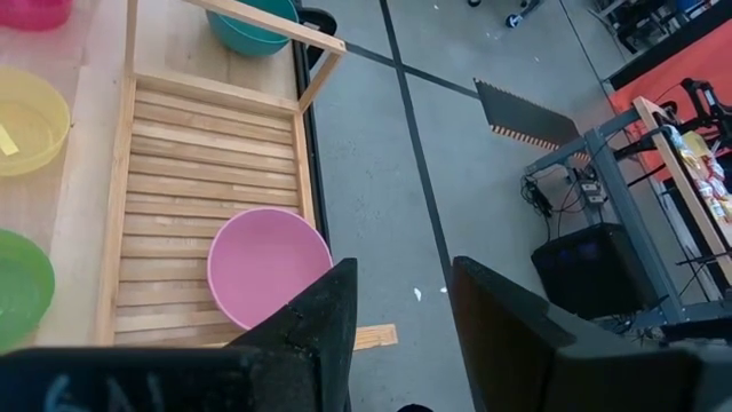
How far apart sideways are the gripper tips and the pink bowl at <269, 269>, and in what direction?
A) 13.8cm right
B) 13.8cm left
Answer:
B) 13.8cm left
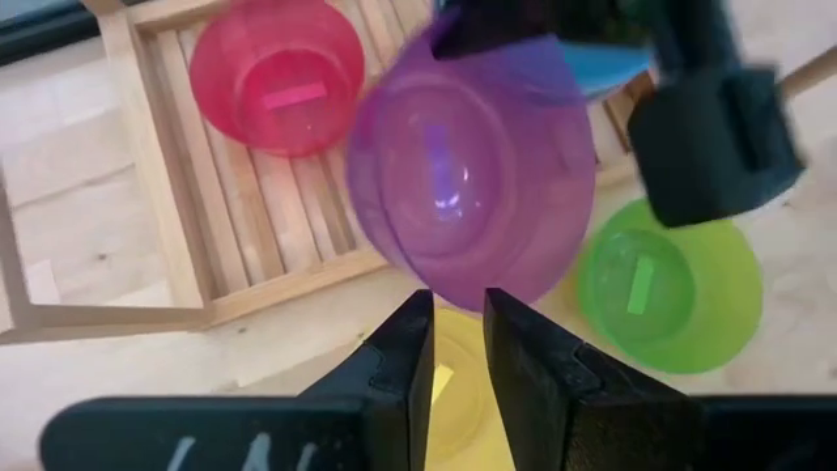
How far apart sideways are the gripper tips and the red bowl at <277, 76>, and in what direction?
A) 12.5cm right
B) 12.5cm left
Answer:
B) 12.5cm left
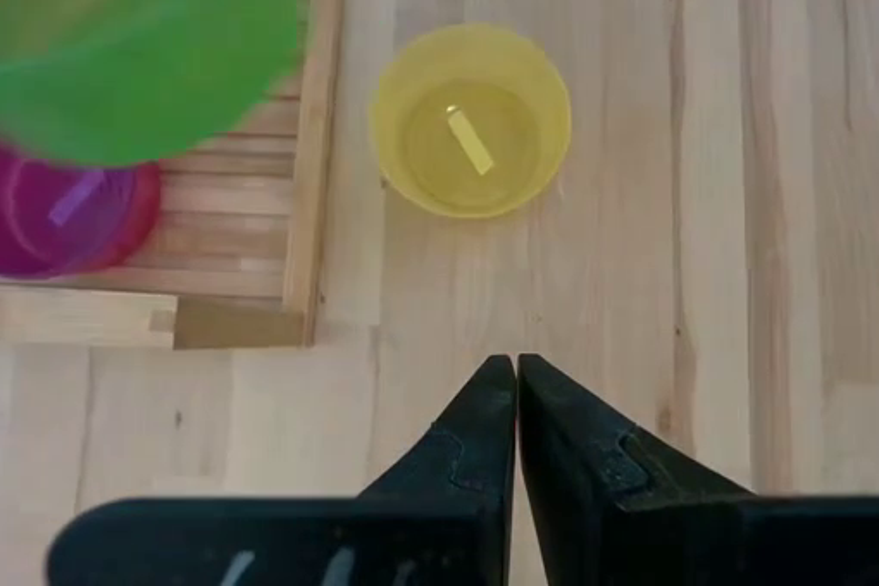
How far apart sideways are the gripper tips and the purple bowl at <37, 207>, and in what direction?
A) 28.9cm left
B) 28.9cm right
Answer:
A) 28.9cm left
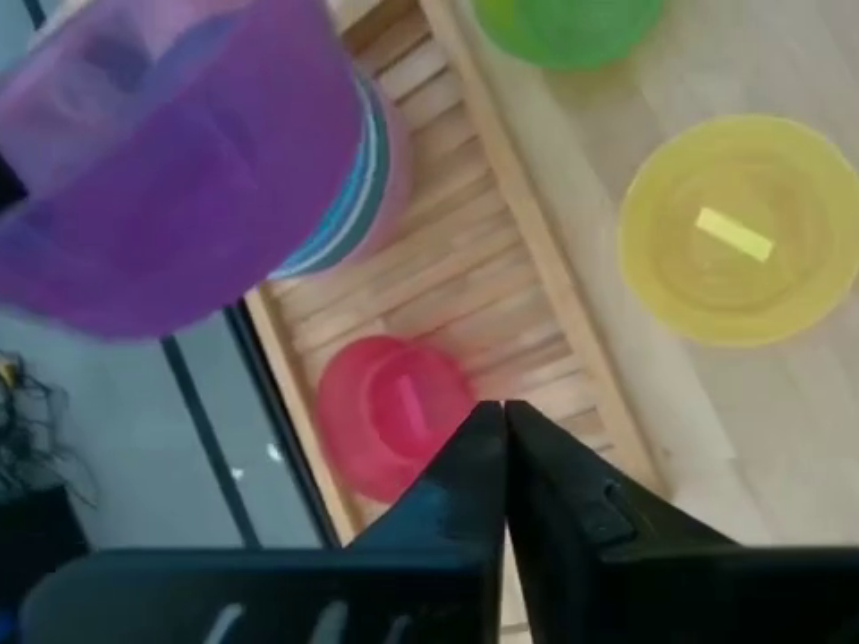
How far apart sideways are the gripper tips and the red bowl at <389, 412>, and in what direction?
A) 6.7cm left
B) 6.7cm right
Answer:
A) 6.7cm left
